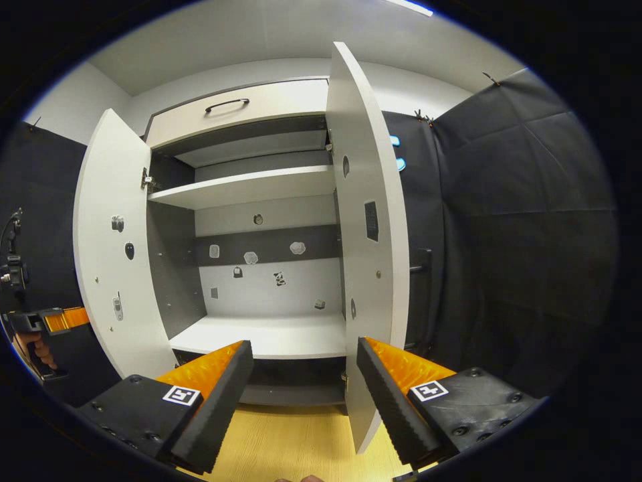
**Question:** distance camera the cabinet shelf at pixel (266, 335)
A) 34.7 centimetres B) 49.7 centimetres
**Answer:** B

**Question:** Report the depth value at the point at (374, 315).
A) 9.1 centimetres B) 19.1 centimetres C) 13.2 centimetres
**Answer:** B

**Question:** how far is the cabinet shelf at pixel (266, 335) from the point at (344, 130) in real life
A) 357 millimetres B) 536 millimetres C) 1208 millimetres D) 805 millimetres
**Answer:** B

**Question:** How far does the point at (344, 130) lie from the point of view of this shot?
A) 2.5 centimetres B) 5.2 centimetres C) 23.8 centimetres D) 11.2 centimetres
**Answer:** C

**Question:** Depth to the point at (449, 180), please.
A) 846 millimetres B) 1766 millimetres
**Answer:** A

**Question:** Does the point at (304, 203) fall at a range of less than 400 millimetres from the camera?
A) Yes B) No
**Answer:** B

